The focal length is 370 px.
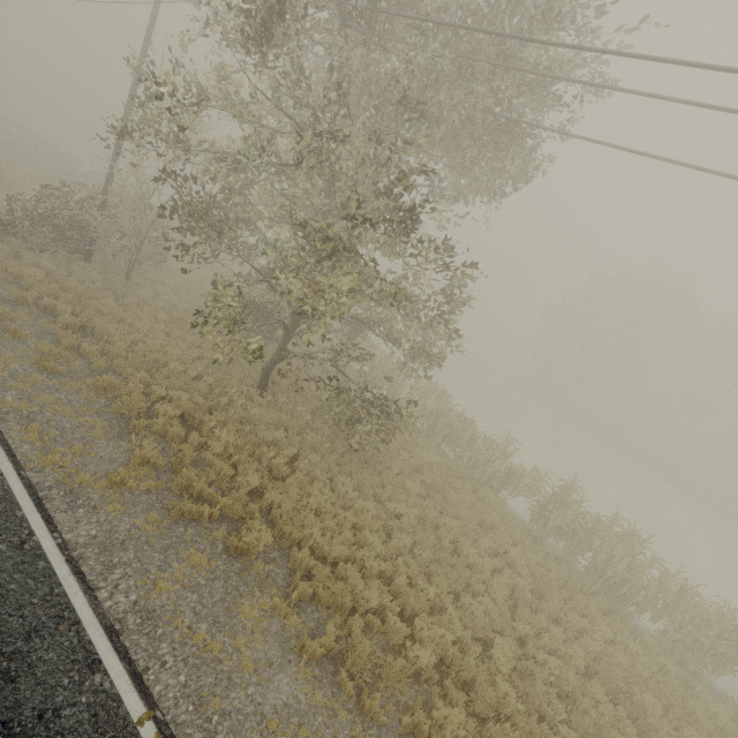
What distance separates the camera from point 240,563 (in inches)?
290

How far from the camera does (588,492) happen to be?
69.8 ft

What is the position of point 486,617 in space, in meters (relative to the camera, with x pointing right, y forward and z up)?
(2.64, 8.34, -5.61)

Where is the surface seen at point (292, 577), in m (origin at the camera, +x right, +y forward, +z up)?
(-1.58, 7.62, -4.30)

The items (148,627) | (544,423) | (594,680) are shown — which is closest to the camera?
(148,627)

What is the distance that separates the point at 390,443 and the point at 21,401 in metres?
10.7

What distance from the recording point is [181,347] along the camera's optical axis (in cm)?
1385

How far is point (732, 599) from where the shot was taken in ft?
57.7

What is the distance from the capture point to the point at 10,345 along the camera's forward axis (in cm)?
1009

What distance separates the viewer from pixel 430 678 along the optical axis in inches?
278

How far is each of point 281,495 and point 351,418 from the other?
11.0ft

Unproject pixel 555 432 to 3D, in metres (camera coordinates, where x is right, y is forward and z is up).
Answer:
(14.69, 29.11, -5.05)

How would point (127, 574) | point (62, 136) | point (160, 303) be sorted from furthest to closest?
point (62, 136) → point (160, 303) → point (127, 574)

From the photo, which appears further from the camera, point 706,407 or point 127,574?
point 706,407

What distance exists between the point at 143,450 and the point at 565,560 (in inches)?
526

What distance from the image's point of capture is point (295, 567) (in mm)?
7836

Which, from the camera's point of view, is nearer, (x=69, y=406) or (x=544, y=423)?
(x=69, y=406)

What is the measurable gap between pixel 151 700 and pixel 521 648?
791 cm

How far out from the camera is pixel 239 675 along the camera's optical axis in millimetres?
5719

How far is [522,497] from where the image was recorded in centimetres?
1655

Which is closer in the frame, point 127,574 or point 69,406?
point 127,574
